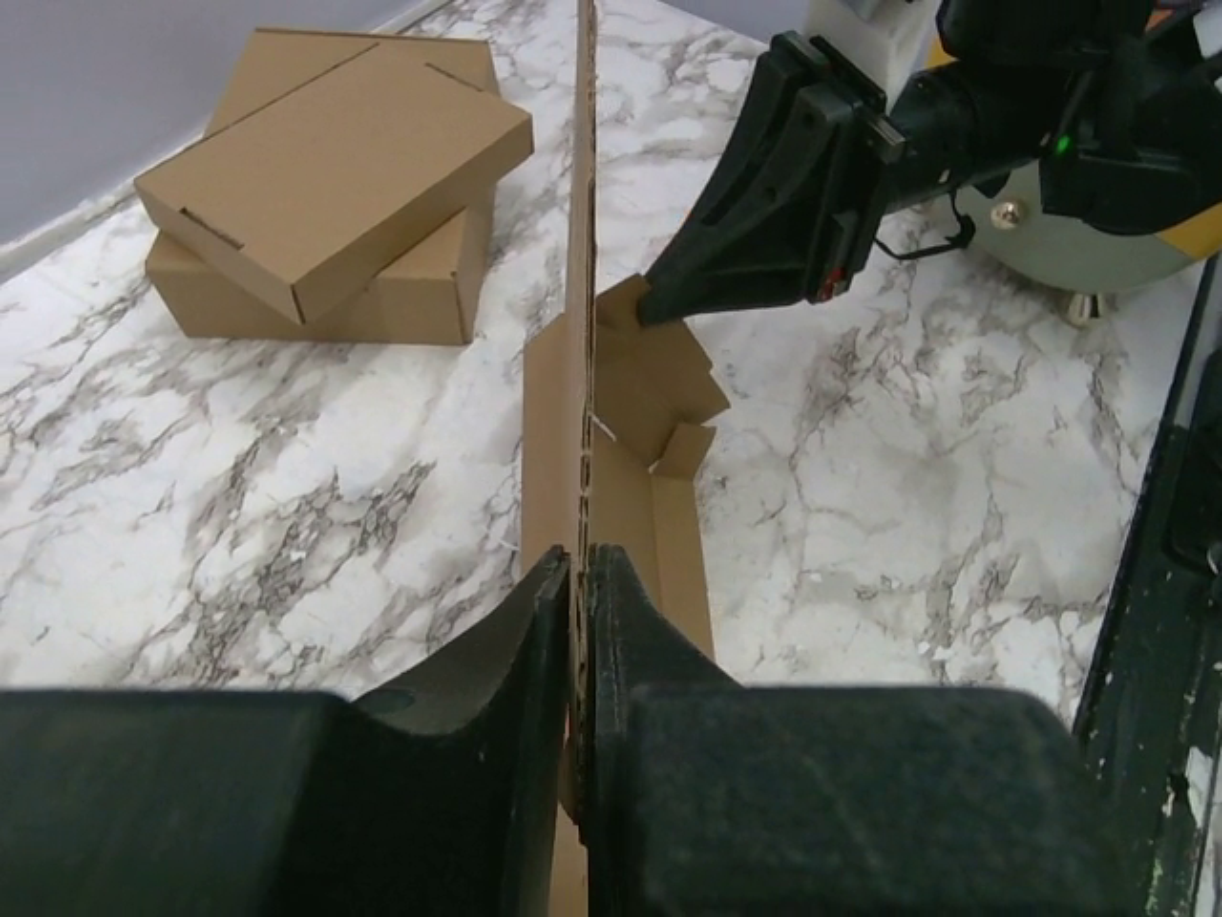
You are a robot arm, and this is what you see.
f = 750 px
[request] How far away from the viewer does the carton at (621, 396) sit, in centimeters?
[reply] Its depth is about 39.4 cm.
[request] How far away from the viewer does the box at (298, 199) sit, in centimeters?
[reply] Its depth is about 42.3 cm.
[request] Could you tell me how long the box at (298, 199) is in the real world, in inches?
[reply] Looks like 8.2 in.
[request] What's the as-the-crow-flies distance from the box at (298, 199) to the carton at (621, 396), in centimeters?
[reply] I get 21.9 cm.
